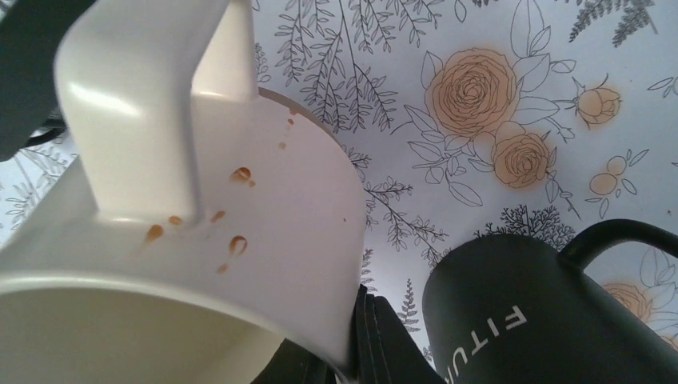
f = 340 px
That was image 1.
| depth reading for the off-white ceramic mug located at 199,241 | 6.2 cm. |
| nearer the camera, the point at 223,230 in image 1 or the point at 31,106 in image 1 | The point at 223,230 in image 1. |
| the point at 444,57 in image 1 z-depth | 15.3 cm. |
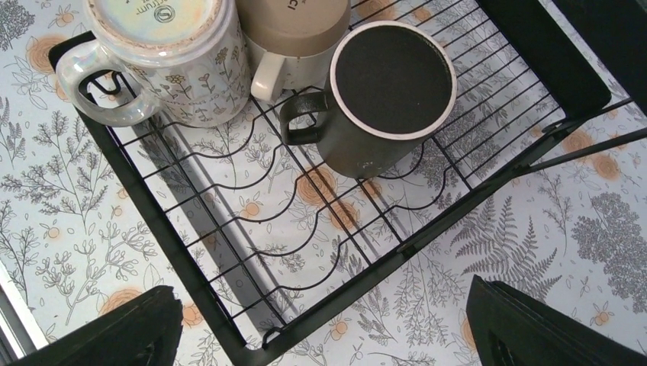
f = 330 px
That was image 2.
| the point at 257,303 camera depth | 29.7 cm. |
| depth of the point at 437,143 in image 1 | 16.5 cm. |
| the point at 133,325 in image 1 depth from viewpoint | 10.5 cm. |
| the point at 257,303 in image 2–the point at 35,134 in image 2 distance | 26.0 cm. |
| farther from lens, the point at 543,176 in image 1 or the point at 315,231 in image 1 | The point at 543,176 in image 1. |
